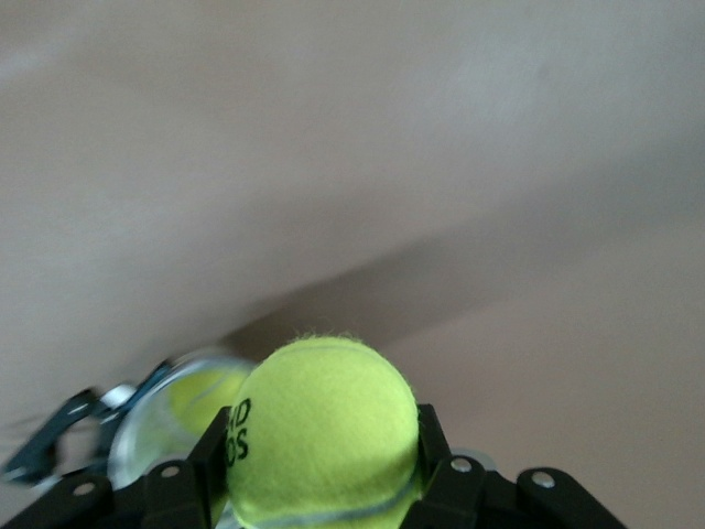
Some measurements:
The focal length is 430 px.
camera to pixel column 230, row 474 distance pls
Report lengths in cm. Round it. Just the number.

13

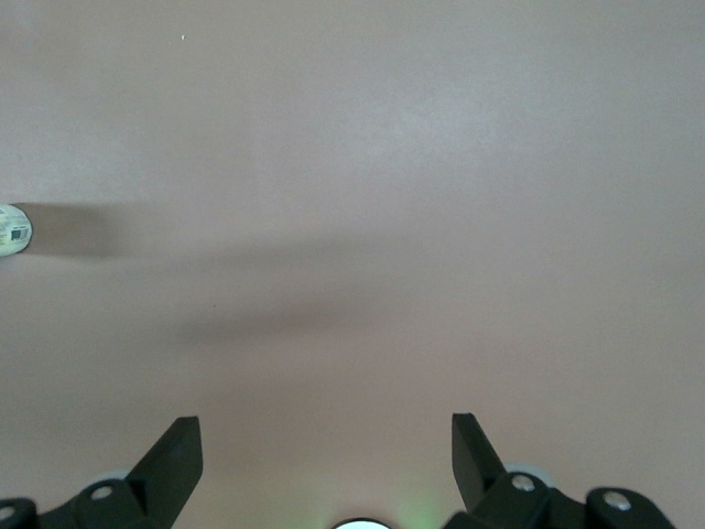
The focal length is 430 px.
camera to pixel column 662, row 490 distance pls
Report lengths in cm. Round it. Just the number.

68

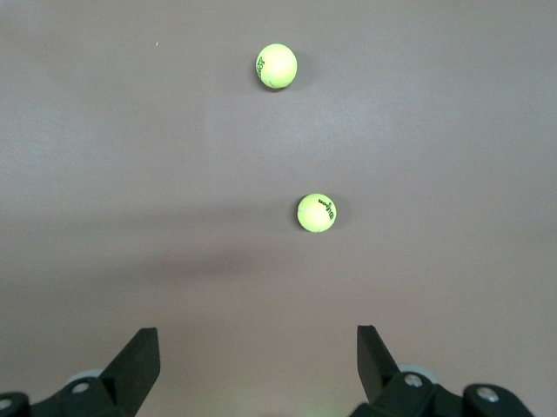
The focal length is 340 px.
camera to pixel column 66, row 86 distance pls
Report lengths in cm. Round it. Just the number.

58

